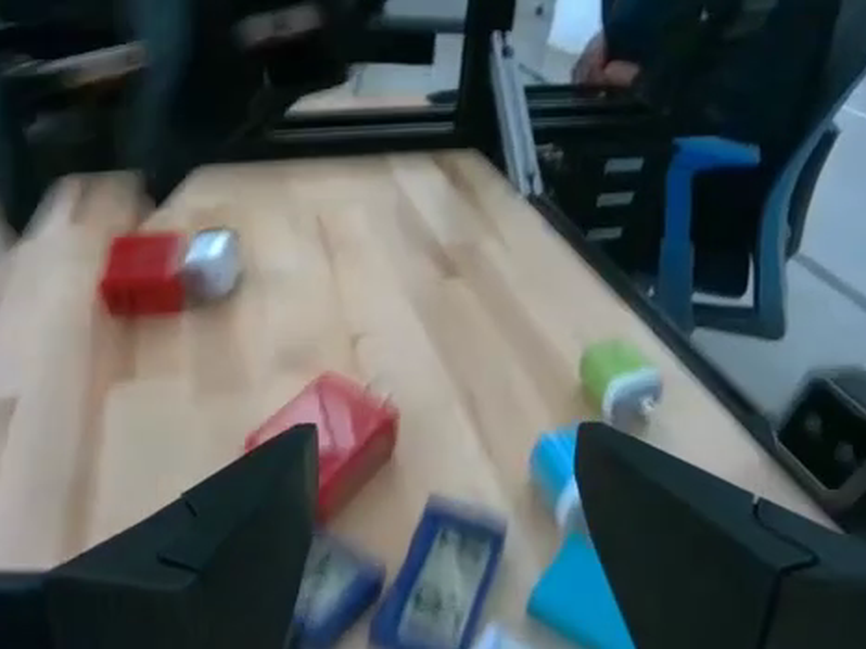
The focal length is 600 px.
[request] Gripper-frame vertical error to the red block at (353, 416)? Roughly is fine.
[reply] Move 7 cm down.
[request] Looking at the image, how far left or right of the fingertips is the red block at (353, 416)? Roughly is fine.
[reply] Approximately 3 cm to the left.
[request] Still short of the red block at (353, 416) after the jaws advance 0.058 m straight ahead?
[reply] Yes.
